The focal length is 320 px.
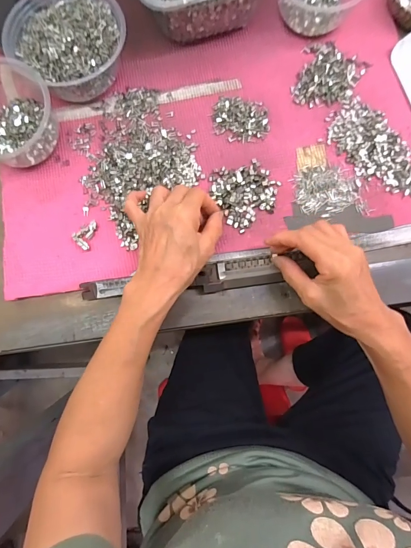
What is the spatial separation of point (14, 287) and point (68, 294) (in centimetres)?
6.2

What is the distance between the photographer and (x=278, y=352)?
1053mm

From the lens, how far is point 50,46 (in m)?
0.359

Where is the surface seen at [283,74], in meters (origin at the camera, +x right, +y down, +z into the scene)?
(0.098, -0.252, 0.418)

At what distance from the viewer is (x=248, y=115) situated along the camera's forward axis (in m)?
0.402

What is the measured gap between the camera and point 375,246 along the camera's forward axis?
0.382 metres

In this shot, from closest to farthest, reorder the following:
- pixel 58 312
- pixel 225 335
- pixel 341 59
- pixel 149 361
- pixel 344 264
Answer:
1. pixel 344 264
2. pixel 58 312
3. pixel 341 59
4. pixel 225 335
5. pixel 149 361

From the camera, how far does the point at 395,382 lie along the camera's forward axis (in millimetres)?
322

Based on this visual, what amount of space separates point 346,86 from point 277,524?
478 mm

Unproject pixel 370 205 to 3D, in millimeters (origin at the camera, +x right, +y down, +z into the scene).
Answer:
(193, -80, 388)

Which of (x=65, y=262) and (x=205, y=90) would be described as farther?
(x=205, y=90)

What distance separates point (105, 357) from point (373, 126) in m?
0.404

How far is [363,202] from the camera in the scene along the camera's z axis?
1.274 ft

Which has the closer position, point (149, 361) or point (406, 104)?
point (406, 104)

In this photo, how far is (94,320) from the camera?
37.5cm

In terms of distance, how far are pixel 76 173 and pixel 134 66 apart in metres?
0.158

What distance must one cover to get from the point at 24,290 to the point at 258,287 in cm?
27.6

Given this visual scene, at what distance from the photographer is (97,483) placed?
0.288 meters

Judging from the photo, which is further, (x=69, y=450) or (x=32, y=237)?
(x=32, y=237)

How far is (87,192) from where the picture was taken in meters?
0.391

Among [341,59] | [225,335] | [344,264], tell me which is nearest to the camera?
[344,264]

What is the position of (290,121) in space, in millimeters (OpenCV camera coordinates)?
(105, -189, 408)

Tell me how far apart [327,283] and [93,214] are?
274 millimetres
